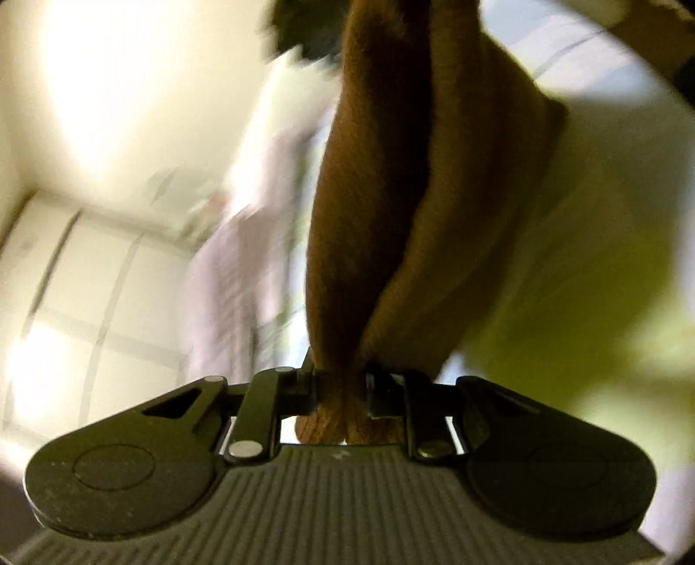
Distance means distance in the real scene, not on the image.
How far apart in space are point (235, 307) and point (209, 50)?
1.170m

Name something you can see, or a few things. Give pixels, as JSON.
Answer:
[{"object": "brown knitted garment", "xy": [382, 196]}]

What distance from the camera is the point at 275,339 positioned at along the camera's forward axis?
799 millimetres

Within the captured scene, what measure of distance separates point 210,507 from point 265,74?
5.043 feet

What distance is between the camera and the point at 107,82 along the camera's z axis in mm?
1139

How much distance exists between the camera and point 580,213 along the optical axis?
180 mm

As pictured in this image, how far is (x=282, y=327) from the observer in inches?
32.41

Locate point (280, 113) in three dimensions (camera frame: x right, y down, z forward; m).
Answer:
(-0.250, -0.669, 1.189)

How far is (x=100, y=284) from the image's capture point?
1.921m

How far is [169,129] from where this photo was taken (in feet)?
4.848

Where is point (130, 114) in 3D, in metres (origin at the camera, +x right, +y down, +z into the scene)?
(-1.181, -0.909, 1.354)

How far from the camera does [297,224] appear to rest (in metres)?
0.998

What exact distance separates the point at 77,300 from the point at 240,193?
5.672ft

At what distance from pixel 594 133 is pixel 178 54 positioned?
1.609 m

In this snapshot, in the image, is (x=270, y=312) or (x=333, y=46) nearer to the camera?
(x=333, y=46)

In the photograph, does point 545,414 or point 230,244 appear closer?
point 545,414

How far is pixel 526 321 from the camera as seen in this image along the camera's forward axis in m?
0.208
